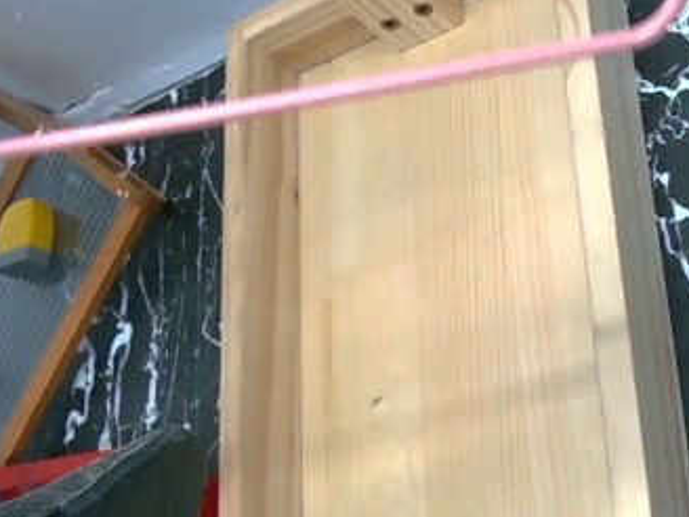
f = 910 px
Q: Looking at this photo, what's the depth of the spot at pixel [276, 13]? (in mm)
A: around 569 mm
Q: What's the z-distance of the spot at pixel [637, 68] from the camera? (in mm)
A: around 451 mm
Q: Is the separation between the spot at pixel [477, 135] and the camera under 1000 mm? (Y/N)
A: Y
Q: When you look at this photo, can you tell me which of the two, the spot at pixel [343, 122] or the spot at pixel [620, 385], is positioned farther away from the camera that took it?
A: the spot at pixel [343, 122]
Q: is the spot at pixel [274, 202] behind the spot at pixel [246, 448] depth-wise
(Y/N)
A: Y
